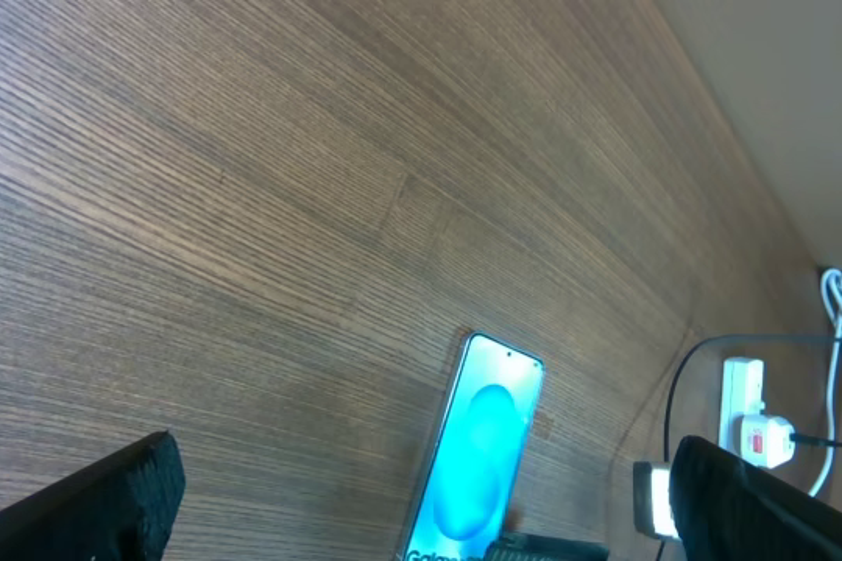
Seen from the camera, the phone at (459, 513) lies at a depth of 30.1 centimetres.
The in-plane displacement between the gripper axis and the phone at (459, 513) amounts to 1.6 centimetres right and 18.4 centimetres down.
